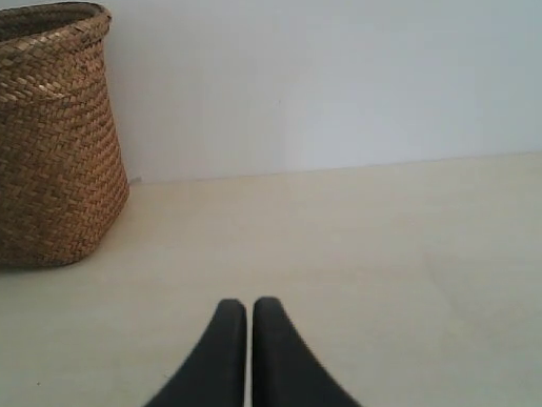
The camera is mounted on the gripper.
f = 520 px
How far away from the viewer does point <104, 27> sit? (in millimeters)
480 millimeters
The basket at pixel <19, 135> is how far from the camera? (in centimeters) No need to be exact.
43 centimeters
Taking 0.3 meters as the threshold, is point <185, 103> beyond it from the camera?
Yep
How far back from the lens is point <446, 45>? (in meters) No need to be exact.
0.59 meters
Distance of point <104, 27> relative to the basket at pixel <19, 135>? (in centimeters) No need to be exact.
13 centimeters
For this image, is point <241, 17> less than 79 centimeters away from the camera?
Yep
